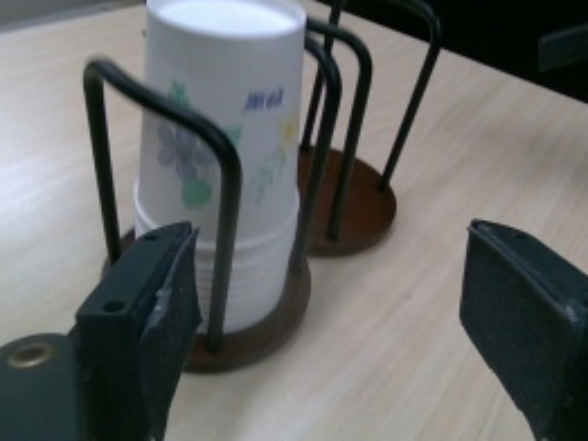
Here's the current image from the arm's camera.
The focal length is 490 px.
What distance separates the spot at pixel (34,138) from the camera? Round it.
34cm
Work out how far the spot at pixel (553,185) is from the camera's viewpoint. Round it.
39cm
Give me the depth of the spot at pixel (125,295). Round it.
7cm
Estimate the distance that separates the spot at pixel (456,214) and the spot at pixel (399,181). Round it.
5cm
Is the spot at pixel (480,178) nearer the camera than the spot at pixel (217,201) is?
no
Please tell me the depth of the spot at pixel (456,214) as seen from the camera. Round it.
34cm
Let me know the depth of the spot at pixel (399,181). Round it.
36cm
